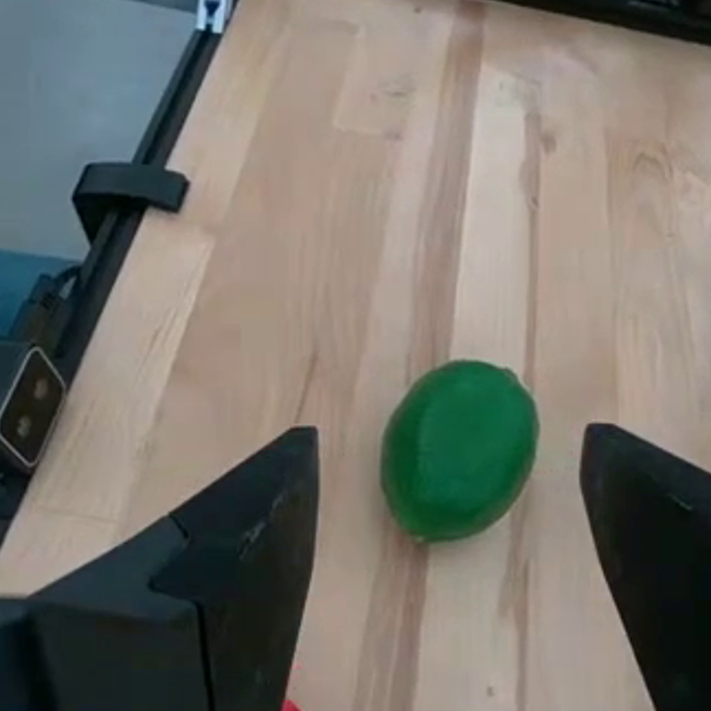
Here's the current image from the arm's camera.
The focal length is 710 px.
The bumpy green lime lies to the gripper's right.
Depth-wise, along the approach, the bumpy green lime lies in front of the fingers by 169 mm.
